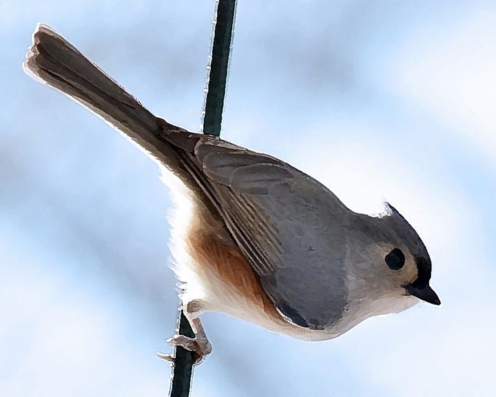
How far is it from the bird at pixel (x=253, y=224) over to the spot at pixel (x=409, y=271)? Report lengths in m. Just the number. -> 0.053
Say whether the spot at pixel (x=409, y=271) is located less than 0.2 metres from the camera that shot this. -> no
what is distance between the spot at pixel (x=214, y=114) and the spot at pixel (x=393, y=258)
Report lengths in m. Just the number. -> 0.079
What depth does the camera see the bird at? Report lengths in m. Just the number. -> 0.374
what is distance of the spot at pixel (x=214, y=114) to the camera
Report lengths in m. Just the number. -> 0.359
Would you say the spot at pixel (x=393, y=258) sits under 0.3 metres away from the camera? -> no
